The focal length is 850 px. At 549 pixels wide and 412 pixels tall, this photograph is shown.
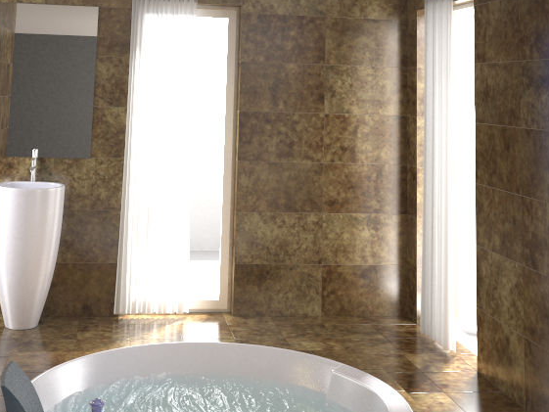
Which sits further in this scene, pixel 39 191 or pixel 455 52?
pixel 455 52

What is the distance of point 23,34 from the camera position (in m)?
5.84

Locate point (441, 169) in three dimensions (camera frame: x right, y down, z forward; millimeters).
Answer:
(1088, -242, 5725)

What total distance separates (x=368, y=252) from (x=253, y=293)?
2.89 feet

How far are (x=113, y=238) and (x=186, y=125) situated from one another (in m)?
0.93

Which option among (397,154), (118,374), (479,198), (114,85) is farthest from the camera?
(397,154)

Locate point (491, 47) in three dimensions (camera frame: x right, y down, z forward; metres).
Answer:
(1.28, -0.91, 4.98)

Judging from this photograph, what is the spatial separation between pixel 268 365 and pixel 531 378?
4.41 feet

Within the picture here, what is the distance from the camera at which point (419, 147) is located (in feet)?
20.6

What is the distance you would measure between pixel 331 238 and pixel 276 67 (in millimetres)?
1290

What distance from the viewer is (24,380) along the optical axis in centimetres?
408

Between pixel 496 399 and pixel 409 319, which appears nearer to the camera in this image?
pixel 496 399

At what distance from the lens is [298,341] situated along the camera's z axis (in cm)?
588

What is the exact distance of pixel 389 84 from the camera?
6.39 meters

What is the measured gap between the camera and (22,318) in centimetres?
578

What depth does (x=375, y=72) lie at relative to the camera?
6.36m

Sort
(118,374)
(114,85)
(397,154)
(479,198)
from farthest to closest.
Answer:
(397,154) → (114,85) → (479,198) → (118,374)

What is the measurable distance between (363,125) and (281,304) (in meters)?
1.40

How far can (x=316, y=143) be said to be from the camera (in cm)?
634

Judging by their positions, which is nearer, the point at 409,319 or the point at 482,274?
the point at 482,274

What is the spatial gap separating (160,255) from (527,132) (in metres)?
2.75

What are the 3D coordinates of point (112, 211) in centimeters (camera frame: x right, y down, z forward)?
(-114, 4, 613)

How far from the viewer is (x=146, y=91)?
6052mm
